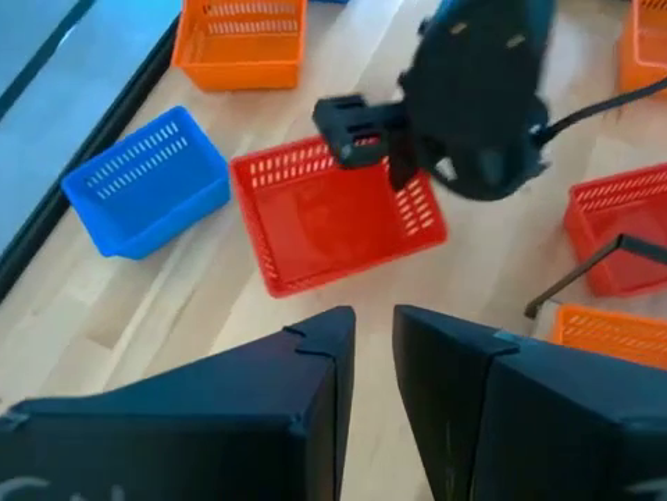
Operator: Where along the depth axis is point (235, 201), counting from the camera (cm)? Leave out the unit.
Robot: 51.8
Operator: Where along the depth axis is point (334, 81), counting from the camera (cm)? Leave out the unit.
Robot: 57.1
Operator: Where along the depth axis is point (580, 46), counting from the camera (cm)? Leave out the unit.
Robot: 56.9
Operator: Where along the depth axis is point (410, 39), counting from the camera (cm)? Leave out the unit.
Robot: 58.9
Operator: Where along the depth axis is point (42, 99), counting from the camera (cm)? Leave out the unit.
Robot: 164.7
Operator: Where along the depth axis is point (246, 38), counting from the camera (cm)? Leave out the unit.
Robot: 60.1
